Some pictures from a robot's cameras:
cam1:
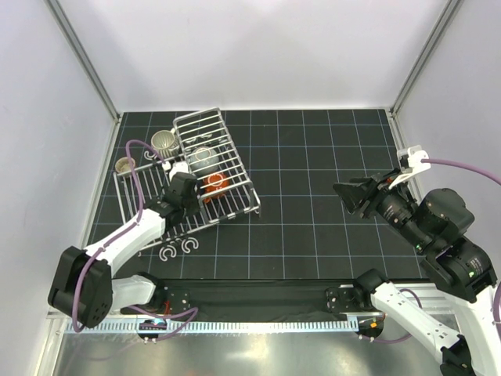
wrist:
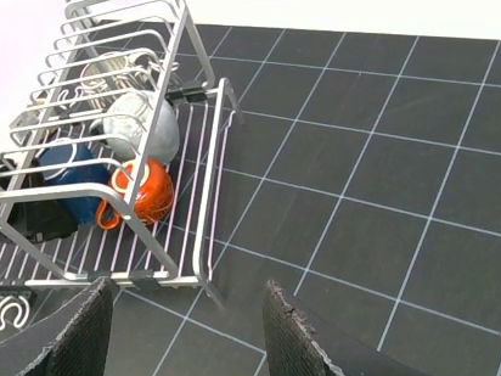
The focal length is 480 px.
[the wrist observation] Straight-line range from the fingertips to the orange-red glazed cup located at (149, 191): 17.3 inches.
